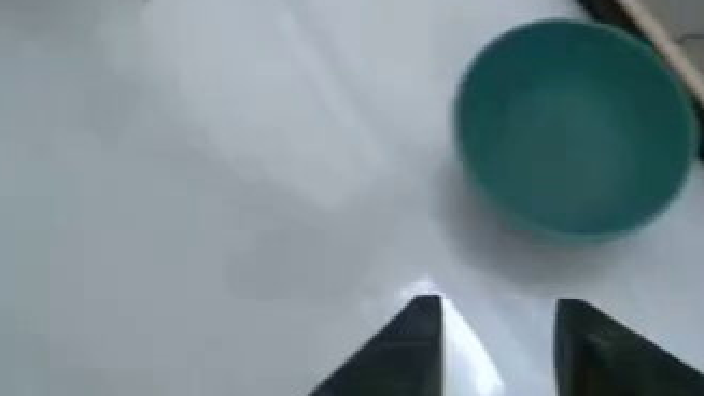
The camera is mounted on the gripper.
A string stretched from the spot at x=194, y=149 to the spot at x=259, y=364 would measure 162 millimetres.
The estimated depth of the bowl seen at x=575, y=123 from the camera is 481 millimetres.
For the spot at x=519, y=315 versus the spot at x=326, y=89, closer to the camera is the spot at x=519, y=315.
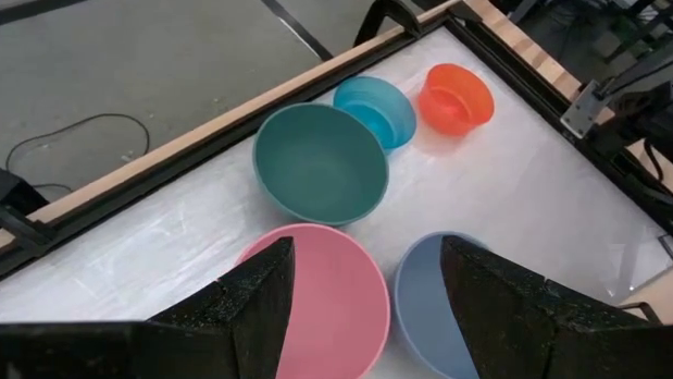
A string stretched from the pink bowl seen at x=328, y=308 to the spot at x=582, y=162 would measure 561 millimetres.
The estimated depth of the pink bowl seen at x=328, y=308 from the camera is 366 millimetres.
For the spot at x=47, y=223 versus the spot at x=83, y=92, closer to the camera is the spot at x=47, y=223.
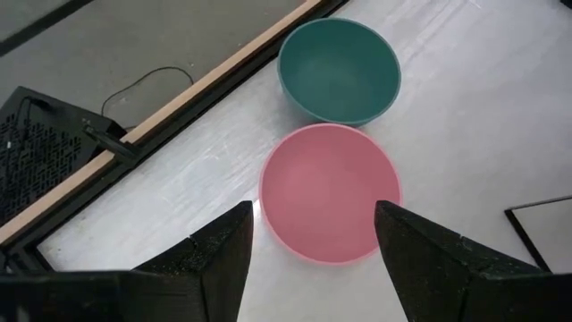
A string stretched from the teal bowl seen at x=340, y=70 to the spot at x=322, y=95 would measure 46 millimetres.
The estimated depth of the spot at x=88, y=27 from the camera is 1234 millimetres.
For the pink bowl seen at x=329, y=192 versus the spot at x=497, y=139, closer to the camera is the pink bowl seen at x=329, y=192.
